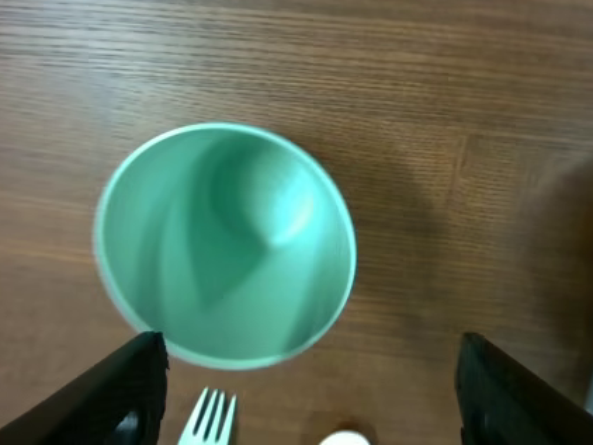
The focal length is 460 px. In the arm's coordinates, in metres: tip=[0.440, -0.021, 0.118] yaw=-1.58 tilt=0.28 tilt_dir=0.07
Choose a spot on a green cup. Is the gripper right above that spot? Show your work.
Green cup: pixel (226, 247)
Where the gripper would land: (317, 239)
Offset right in the image ≈ -0.042 m
Offset up in the image ≈ -0.012 m
Image right, in the arm's axes = (cos(yaw), sin(yaw)) = (cos(-1.58), sin(-1.58)) = (-0.009, -1.000)
Image up, in the arm's axes = (-sin(yaw), cos(yaw)) = (1.000, -0.009)
Move = offset right · image right + offset up · image up = -0.042 · (-0.009, -1.000) + (-0.012) · (1.000, -0.009) = (-0.012, 0.042) m
Target = tip + move = (0.440, -0.021) + (-0.012, 0.042) = (0.428, 0.021) m
Distance to move = √((-0.012)² + 0.042²) = 0.044 m
Lined up (within 0.02 m)? 0.044 ≥ 0.02, so no
